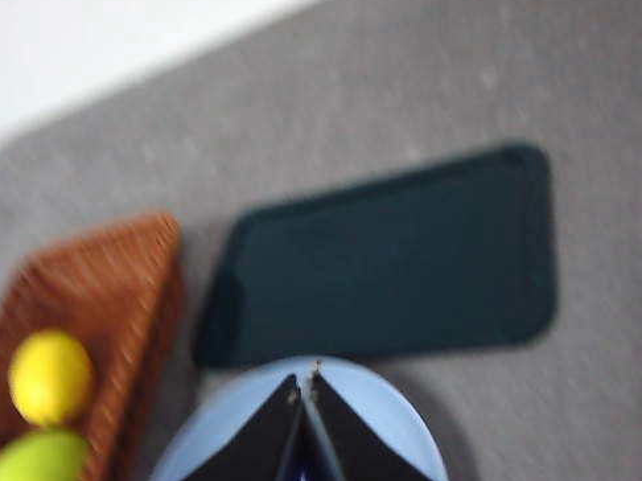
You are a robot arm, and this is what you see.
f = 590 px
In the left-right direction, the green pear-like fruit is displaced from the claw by 0.173 m to the left.
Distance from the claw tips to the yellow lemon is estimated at 0.404 m.
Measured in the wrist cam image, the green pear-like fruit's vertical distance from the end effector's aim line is 0.186 m down.
